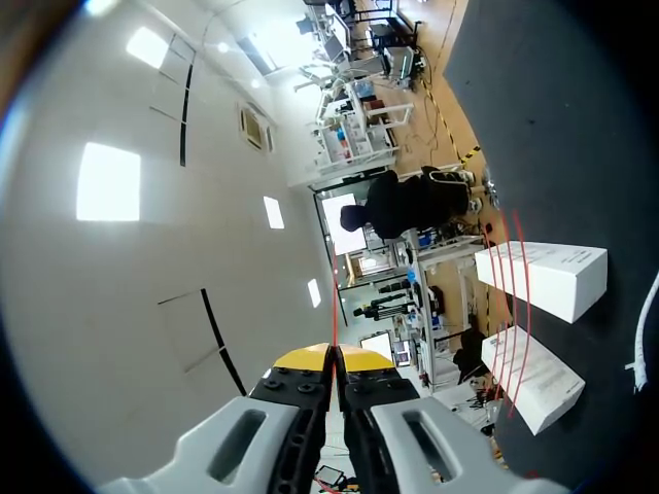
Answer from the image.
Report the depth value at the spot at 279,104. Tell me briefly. 450 centimeters.
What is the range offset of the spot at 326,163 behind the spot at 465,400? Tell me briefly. 236 centimeters farther.
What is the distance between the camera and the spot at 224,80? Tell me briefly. Looks like 249 centimeters.
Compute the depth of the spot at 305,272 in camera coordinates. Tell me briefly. About 475 centimeters from the camera.
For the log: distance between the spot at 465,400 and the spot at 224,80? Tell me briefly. ~620 centimeters
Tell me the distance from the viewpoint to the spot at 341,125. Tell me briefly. Maybe 405 centimeters.
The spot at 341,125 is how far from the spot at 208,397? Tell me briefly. Estimated: 495 centimeters.
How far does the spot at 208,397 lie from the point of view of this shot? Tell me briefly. About 132 centimeters from the camera.
